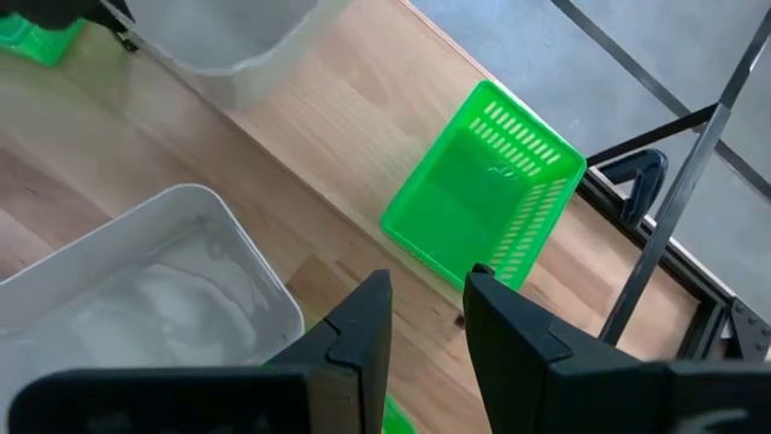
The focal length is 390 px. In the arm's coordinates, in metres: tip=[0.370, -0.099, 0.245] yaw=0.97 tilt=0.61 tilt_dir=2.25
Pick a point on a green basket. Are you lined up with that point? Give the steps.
Green basket: pixel (477, 205)
Going straight down, the gripper lands at: (346, 301)
Offset right in the picture ≈ 0.118 m
Offset up in the picture ≈ 0.088 m
Picture right, in the arm's axes = (cos(yaw), sin(yaw)) = (cos(0.97), sin(0.97)) = (0.565, 0.825)
Picture up, in the arm's axes = (-sin(yaw), cos(yaw)) = (-0.825, 0.565)
Move = offset right · picture right + offset up · picture up = 0.118 · (0.565, 0.825) + 0.088 · (-0.825, 0.565) = (-0.006, 0.147) m
New position = tip + move = (0.370, -0.099) + (-0.006, 0.147) = (0.364, 0.048) m
Distance to move = √((-0.006)² + 0.147²) = 0.147 m
Lined up (within 0.02 m)? 0.147 ≥ 0.02, so no
